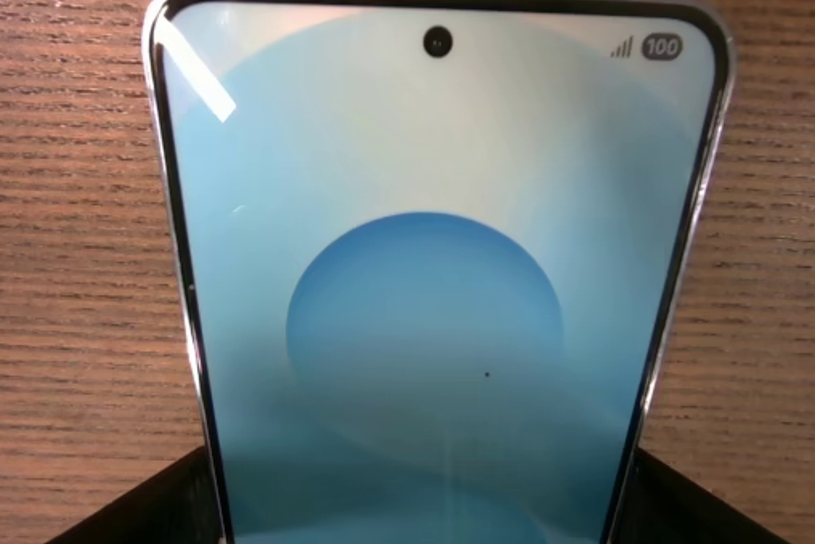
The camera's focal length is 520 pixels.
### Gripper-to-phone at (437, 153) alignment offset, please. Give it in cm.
Adjust 0.3 centimetres right and 5.8 centimetres up.

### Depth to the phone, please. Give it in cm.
Roughly 6.7 centimetres from the viewpoint.

